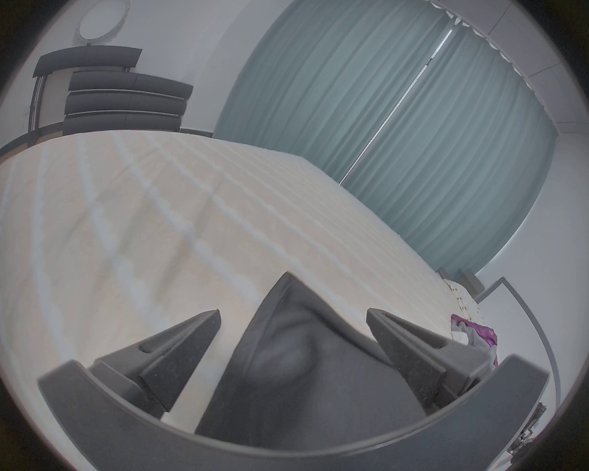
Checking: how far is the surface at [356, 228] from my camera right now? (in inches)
Roughly 19.1 inches from the viewpoint.
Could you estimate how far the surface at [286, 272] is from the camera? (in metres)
Roughly 0.187 metres.
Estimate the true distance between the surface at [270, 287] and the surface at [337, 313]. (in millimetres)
About 82 millimetres.
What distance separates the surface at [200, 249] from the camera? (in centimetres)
Roughly 14.7 centimetres from the viewpoint.
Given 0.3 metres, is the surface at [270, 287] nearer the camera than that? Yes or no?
Yes.
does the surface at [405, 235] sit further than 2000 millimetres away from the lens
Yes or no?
No.
